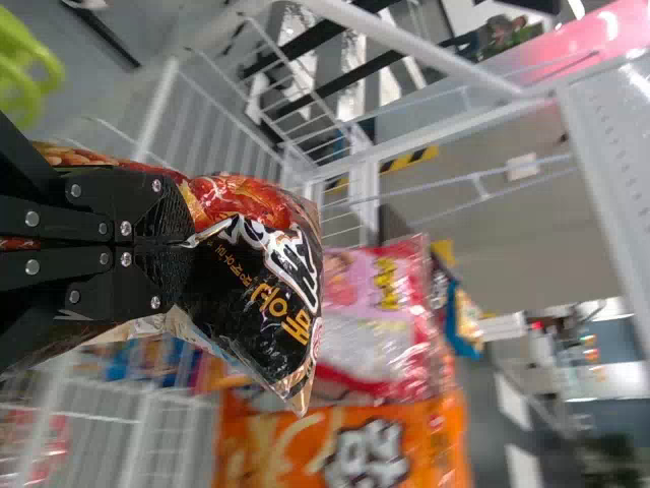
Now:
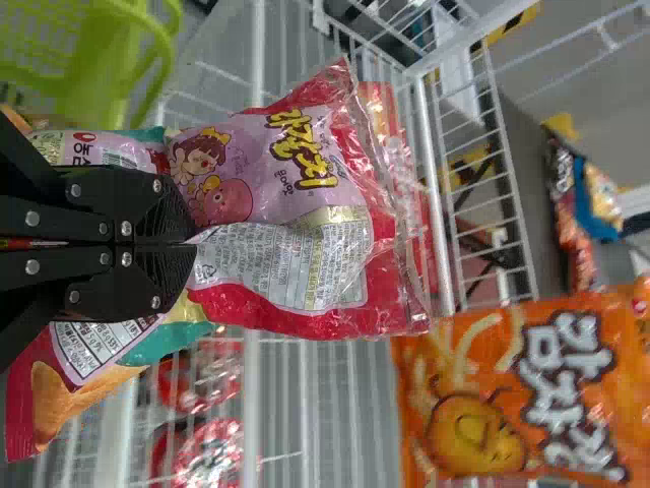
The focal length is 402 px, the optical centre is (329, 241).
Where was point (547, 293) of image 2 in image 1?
hidden
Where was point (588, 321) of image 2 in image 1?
[393, 431]
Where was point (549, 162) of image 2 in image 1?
[427, 280]
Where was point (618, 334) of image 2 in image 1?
[415, 446]
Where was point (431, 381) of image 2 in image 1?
[244, 477]
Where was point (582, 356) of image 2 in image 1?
[382, 464]
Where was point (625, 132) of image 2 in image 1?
[490, 267]
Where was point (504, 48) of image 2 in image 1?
[405, 176]
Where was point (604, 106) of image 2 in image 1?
[476, 242]
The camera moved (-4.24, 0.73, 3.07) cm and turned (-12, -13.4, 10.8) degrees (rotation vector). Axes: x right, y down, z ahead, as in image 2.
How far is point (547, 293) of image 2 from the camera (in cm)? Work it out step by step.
Match in image 1: hidden, so can't triangulate
Depth ≈ 108.2 cm
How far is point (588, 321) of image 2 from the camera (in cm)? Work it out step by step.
Match in image 1: (393, 431)
Lens distortion: small
With the camera's turn undone = (393, 431) rotated by (12, 13.4, -10.8) degrees = (514, 322)
Shift in x = 514 - 588 = -74 px
Pixels from centre = 514 - 329 = 185 px
Depth = (focal length · move right - pixels from centre · move ahead) / shift = (402 · (-4.24) - 185 · 3.07) / (-74) = (-1704.48 - 567.95) / (-74) = -2272.43 / (-74) = 30.7 cm
